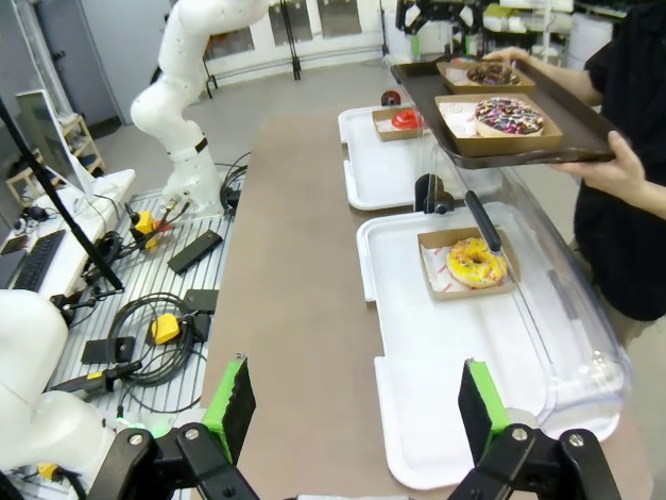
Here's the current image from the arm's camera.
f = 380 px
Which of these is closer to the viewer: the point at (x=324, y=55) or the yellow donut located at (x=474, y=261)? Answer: yellow donut located at (x=474, y=261)
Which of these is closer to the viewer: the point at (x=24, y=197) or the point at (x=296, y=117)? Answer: point at (x=296, y=117)
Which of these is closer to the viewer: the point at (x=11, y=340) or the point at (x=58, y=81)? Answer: point at (x=11, y=340)
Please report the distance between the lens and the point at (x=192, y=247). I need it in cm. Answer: 95.9
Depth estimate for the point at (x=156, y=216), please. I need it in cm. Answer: 109.5
